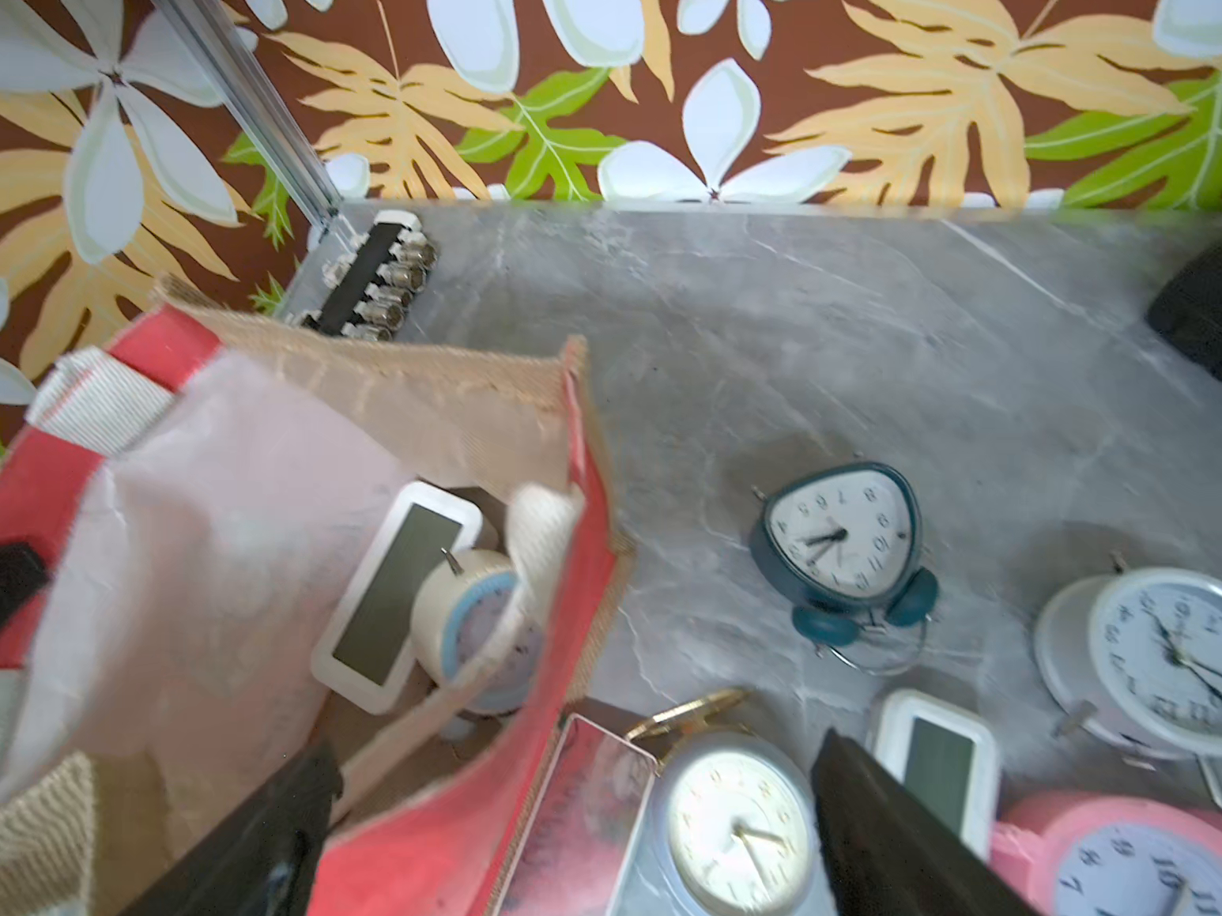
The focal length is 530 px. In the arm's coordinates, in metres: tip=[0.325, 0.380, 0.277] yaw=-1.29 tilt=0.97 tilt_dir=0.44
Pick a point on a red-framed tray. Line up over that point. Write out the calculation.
Red-framed tray: pixel (578, 829)
Spot straight below the gripper: (657, 778)
Gap right in the image ≈ -0.051 m
Gap up in the image ≈ -0.026 m
Image right, in the arm's axes = (cos(yaw), sin(yaw)) = (cos(-1.29), sin(-1.29)) = (0.277, -0.961)
Image up, in the arm's axes = (-sin(yaw), cos(yaw)) = (0.961, 0.277)
Move = gap right × image right + gap up × image up = -0.051 × (0.277, -0.961) + (-0.026) × (0.961, 0.277) = (-0.039, 0.042) m
New position = tip + move = (0.325, 0.380) + (-0.039, 0.042) = (0.286, 0.422) m
Length of the move = √((-0.039)² + 0.042²) = 0.057 m
Already lined up (within 0.02 m)? 0.057 ≥ 0.02, so no
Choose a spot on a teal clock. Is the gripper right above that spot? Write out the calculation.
Teal clock: pixel (841, 543)
Spot straight below the gripper: (657, 778)
Gap right in the image ≈ 0.116 m
Gap up in the image ≈ 0.116 m
Image right, in the arm's axes = (cos(yaw), sin(yaw)) = (cos(-1.29), sin(-1.29)) = (0.277, -0.961)
Image up, in the arm's axes = (-sin(yaw), cos(yaw)) = (0.961, 0.277)
Move = gap right × image right + gap up × image up = 0.116 × (0.277, -0.961) + 0.116 × (0.961, 0.277) = (0.144, -0.079) m
New position = tip + move = (0.325, 0.380) + (0.144, -0.079) = (0.469, 0.301) m
Length of the move = √(0.144² + (-0.079)²) = 0.164 m
Lined up (within 0.02 m)? 0.164 ≥ 0.02, so no
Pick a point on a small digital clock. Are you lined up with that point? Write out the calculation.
Small digital clock: pixel (945, 755)
Spot straight below the gripper: (657, 778)
Gap right in the image ≈ 0.147 m
Gap up in the image ≈ 0.011 m
Image right, in the arm's axes = (cos(yaw), sin(yaw)) = (cos(-1.29), sin(-1.29)) = (0.277, -0.961)
Image up, in the arm's axes = (-sin(yaw), cos(yaw)) = (0.961, 0.277)
Move = gap right × image right + gap up × image up = 0.147 × (0.277, -0.961) + 0.011 × (0.961, 0.277) = (0.051, -0.138) m
New position = tip + move = (0.325, 0.380) + (0.051, -0.138) = (0.376, 0.242) m
Length of the move = √(0.051² + (-0.138)²) = 0.147 m
Lined up (within 0.02 m)? 0.147 ≥ 0.02, so no
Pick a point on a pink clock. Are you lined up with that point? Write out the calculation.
Pink clock: pixel (1155, 887)
Spot straight below the gripper: (657, 778)
Gap right in the image ≈ 0.219 m
Gap up in the image ≈ -0.038 m
Image right, in the arm's axes = (cos(yaw), sin(yaw)) = (cos(-1.29), sin(-1.29)) = (0.277, -0.961)
Image up, in the arm's axes = (-sin(yaw), cos(yaw)) = (0.961, 0.277)
Move = gap right × image right + gap up × image up = 0.219 × (0.277, -0.961) + (-0.038) × (0.961, 0.277) = (0.024, -0.221) m
New position = tip + move = (0.325, 0.380) + (0.024, -0.221) = (0.349, 0.159) m
Length of the move = √(0.024² + (-0.221)²) = 0.222 m
Lined up (within 0.02 m)? 0.222 ≥ 0.02, so no
